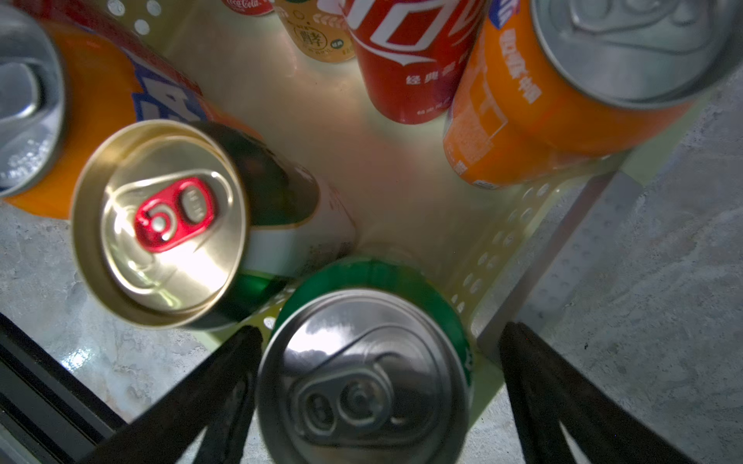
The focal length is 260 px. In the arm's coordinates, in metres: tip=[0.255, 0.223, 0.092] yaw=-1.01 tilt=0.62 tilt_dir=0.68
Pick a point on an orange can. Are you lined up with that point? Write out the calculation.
Orange can: at (83, 87)
Spot straight below the gripper: (390, 380)
Gap right in the image ≈ -0.093 m
Gap up in the image ≈ 0.088 m
Image right, in the arm's axes = (cos(yaw), sin(yaw)) = (cos(-1.01), sin(-1.01)) = (0.532, -0.847)
Image up, in the arm's axes = (-sin(yaw), cos(yaw)) = (0.847, 0.532)
Move = gap right × image right + gap up × image up = -0.093 × (0.532, -0.847) + 0.088 × (0.847, 0.532) = (0.025, 0.126) m
Target = tip + move = (0.255, 0.223) + (0.025, 0.126) = (0.280, 0.349) m
Length of the move = √(0.025² + 0.126²) = 0.128 m
Lined up (within 0.02 m)? 0.128 ≥ 0.02, so no
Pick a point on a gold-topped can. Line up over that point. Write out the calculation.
Gold-topped can: at (202, 221)
Spot straight below the gripper: (390, 380)
Gap right in the image ≈ -0.051 m
Gap up in the image ≈ 0.049 m
Image right, in the arm's axes = (cos(yaw), sin(yaw)) = (cos(-1.01), sin(-1.01)) = (0.532, -0.847)
Image up, in the arm's axes = (-sin(yaw), cos(yaw)) = (0.847, 0.532)
Move = gap right × image right + gap up × image up = -0.051 × (0.532, -0.847) + 0.049 × (0.847, 0.532) = (0.014, 0.069) m
Target = tip + move = (0.255, 0.223) + (0.014, 0.069) = (0.269, 0.292) m
Length of the move = √(0.014² + 0.069²) = 0.070 m
Lined up already (within 0.02 m)? 0.070 ≥ 0.02, so no
